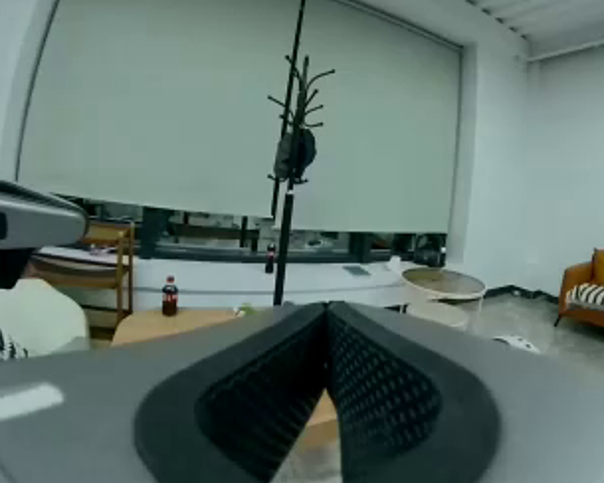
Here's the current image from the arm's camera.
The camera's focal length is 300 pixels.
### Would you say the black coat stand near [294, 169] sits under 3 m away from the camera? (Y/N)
Y

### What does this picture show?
A gripper's dark jaws point into a white-walled room with a large pale blind, a coat stand, a table, a round table and a seat at the right edge.

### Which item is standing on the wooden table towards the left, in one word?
Bottle

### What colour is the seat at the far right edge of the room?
The seat is orange-brown.

